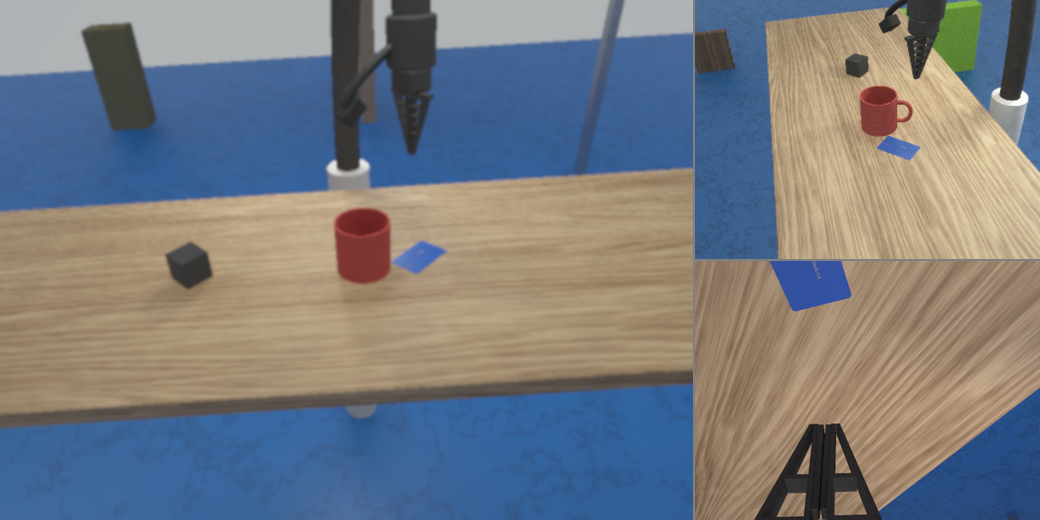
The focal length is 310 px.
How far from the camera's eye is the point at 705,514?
0.527 meters

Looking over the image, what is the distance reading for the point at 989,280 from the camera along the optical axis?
0.794ft

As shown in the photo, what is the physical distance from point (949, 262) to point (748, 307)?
171mm

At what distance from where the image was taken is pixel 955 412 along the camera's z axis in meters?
0.339

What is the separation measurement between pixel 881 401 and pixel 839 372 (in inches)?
2.29

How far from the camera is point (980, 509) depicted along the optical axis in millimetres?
1966

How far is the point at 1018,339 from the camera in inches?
10.88

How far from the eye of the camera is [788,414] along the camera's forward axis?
35.0cm

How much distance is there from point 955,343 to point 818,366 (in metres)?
0.132

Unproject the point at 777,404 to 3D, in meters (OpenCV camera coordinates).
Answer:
(-0.101, 0.016, 0.341)

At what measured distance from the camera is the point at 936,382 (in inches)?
12.26

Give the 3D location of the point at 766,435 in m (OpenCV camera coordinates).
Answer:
(-0.127, 0.057, 0.378)

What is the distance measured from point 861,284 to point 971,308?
3.69 inches

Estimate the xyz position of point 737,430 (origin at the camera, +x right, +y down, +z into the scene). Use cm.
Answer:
(-16.1, 4.9, 37.3)

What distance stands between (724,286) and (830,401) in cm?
15.1

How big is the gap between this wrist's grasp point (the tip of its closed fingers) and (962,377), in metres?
0.223

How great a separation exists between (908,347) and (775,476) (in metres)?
0.280

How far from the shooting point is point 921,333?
0.275 m

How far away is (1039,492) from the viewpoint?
1811 mm
